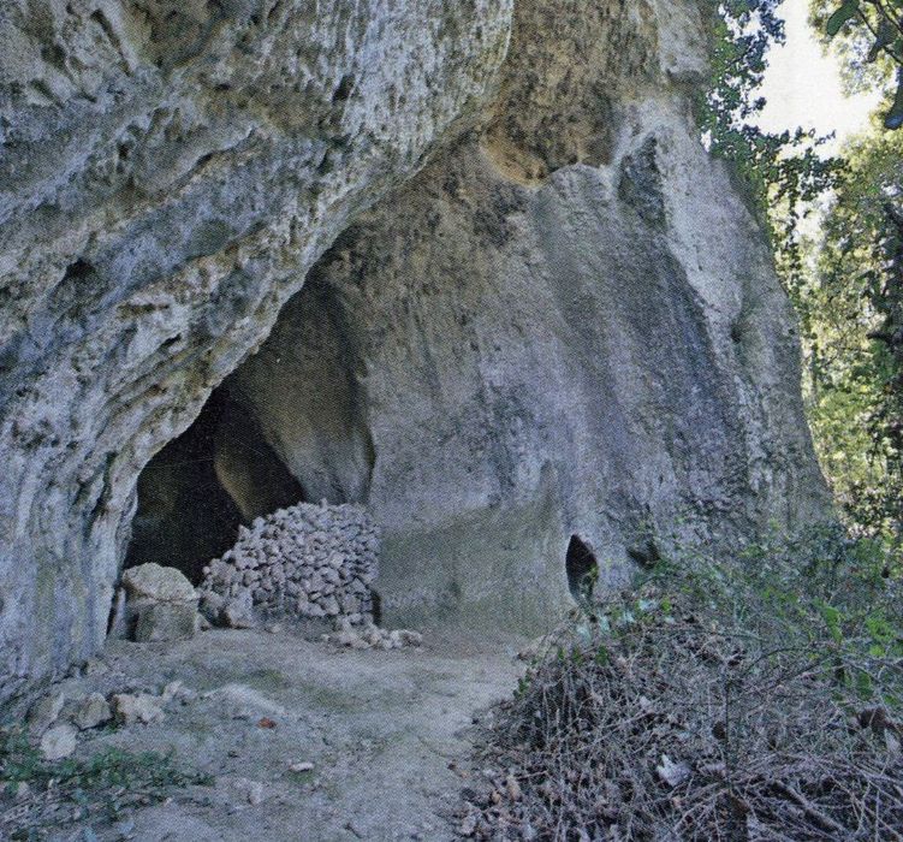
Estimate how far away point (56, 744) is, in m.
2.891
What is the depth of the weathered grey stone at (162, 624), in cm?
450.8
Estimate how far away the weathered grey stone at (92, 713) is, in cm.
318.6
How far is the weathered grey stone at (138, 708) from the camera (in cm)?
323.0
